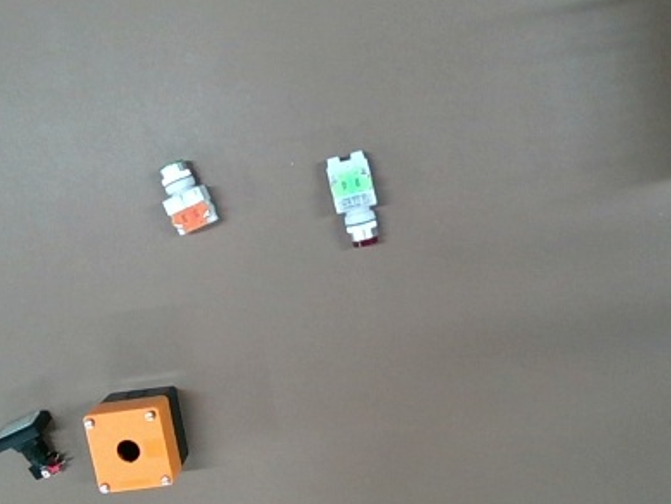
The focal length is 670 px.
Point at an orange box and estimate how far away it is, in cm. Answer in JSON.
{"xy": [135, 430], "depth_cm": 61.2}
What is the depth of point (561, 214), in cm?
62.1
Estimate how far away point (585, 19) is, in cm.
58.7
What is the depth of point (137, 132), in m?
0.619
